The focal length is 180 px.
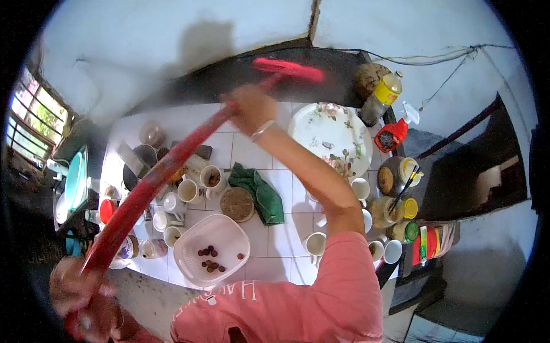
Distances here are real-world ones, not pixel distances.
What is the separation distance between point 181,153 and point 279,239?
0.45 metres

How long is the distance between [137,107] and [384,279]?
130.2 cm

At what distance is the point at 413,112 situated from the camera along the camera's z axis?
16.14 inches

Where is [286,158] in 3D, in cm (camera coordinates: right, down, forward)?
(2.3, -2.0, 31.2)

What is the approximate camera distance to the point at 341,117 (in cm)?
68.2

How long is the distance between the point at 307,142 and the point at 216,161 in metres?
0.34

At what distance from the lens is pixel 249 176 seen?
58.4 cm

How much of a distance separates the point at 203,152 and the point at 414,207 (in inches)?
30.55

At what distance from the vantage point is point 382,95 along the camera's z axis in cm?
49.6

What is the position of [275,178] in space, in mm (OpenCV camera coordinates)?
(8, 29, 609)

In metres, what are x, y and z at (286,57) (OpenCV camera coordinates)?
(0.070, -0.600, 0.802)

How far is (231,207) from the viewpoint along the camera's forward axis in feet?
1.64

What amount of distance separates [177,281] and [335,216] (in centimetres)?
60.4

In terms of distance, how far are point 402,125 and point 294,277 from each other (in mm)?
647

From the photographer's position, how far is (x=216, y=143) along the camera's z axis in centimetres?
63.6

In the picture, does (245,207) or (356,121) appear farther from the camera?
(356,121)

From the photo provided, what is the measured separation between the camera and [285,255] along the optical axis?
0.52 meters

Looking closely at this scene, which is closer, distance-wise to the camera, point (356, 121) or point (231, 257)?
point (231, 257)

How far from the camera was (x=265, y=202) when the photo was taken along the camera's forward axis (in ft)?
1.81

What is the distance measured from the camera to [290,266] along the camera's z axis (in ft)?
1.68
